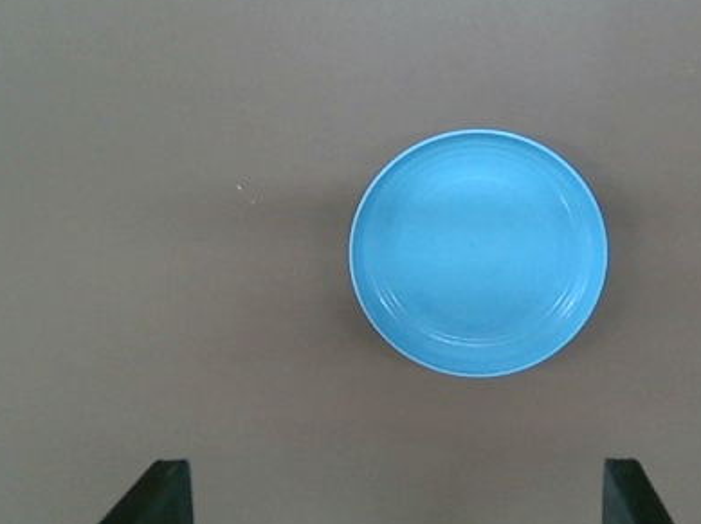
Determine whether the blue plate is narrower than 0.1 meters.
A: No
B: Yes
A
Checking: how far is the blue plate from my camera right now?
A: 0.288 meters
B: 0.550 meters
B
